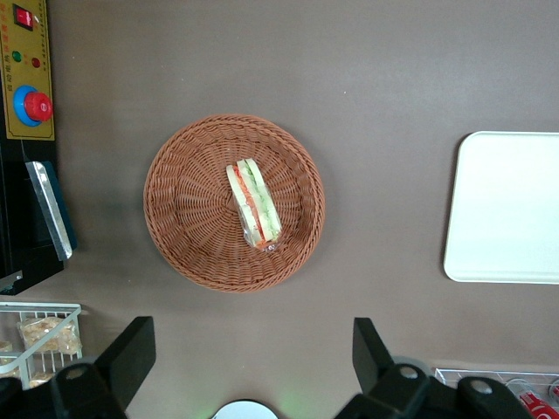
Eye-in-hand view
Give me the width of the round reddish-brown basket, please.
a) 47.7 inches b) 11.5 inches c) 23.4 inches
b
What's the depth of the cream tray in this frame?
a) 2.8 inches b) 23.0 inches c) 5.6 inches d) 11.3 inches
b
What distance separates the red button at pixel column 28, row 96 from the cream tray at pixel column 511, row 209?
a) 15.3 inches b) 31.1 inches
b
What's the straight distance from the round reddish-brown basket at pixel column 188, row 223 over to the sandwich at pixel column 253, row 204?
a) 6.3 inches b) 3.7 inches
a
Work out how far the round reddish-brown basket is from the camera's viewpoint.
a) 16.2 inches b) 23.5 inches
b
